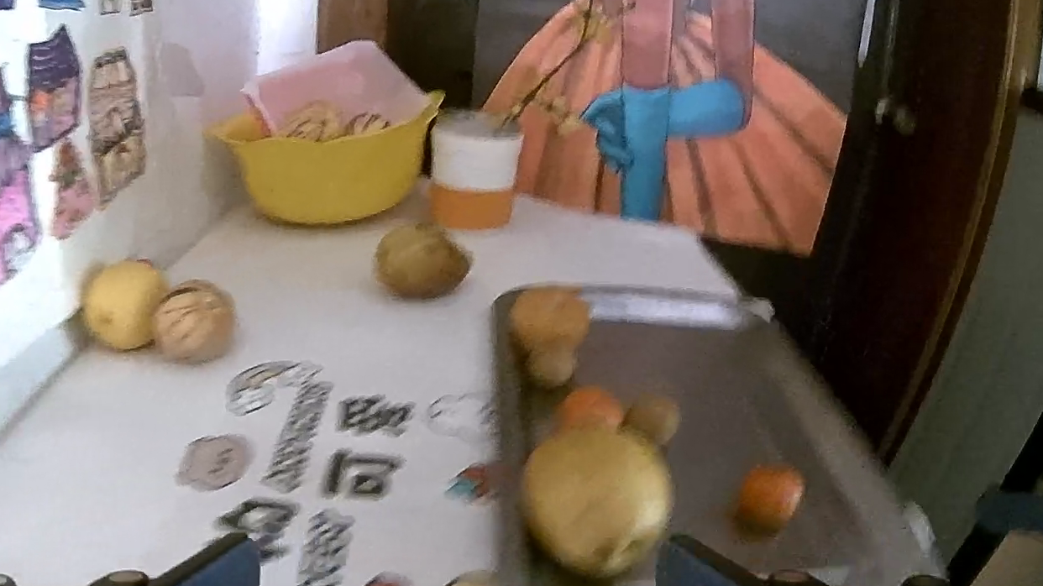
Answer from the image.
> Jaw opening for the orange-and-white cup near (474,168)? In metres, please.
0.076 m
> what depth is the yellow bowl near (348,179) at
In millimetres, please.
498 mm
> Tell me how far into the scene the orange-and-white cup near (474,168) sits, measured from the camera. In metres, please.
0.523 m
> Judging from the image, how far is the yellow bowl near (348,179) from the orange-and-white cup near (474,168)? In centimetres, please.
11.0 cm
